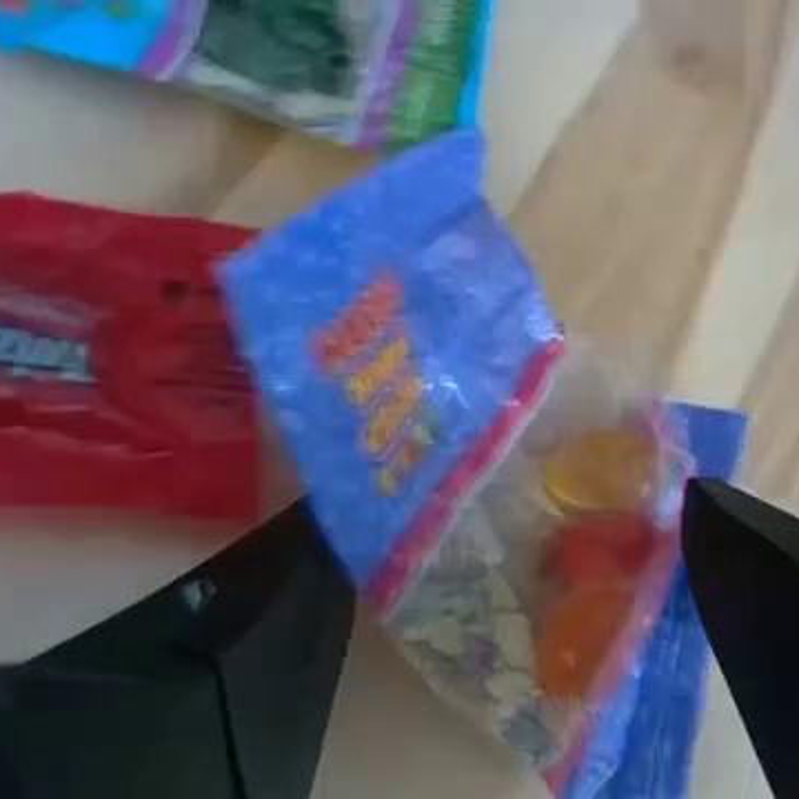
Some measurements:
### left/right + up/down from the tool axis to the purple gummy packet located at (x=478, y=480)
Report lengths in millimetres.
10 millimeters to the left, 8 millimeters up.

